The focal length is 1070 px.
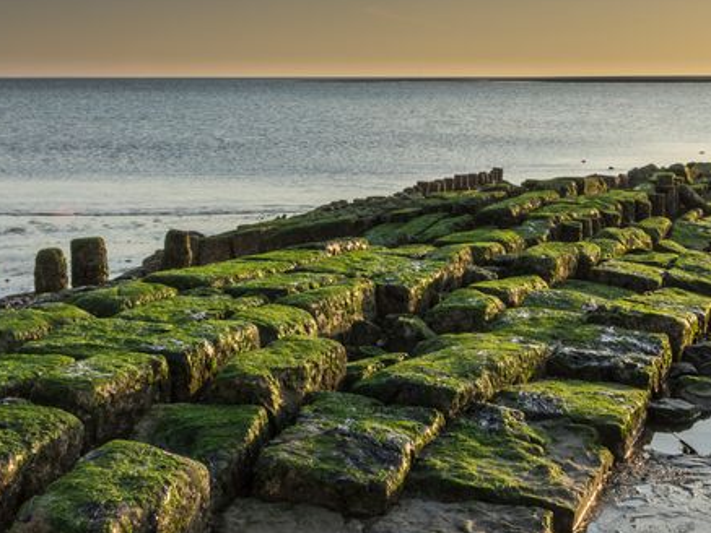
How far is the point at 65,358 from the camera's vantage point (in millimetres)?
8319

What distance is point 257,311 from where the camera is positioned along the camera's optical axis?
10.0 m

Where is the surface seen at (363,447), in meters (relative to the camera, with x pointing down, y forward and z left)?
(1.27, 7.65, -0.07)

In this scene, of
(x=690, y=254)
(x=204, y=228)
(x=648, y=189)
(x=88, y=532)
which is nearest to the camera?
(x=88, y=532)

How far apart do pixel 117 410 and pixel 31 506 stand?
162 cm

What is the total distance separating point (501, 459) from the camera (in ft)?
26.0

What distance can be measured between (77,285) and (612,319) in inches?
349

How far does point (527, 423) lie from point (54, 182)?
37603mm

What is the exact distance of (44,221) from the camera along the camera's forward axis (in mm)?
30967

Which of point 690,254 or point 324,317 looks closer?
point 324,317

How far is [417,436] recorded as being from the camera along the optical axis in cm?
795

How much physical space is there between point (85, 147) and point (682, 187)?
47.1 meters

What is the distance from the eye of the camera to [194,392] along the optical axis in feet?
28.0

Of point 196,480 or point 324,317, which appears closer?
point 196,480

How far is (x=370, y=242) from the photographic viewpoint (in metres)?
17.7

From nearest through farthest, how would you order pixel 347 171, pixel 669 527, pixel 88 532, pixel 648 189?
pixel 88 532 < pixel 669 527 < pixel 648 189 < pixel 347 171

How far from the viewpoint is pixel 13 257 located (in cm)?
2399

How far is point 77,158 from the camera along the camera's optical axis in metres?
56.4

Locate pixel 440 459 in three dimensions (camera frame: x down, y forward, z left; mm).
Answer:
(1391, 7799, -620)

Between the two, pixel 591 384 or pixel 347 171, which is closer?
pixel 591 384

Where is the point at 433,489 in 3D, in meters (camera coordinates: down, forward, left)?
(1.55, 7.51, -0.55)

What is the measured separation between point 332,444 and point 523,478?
4.52ft

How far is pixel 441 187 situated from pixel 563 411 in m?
21.7
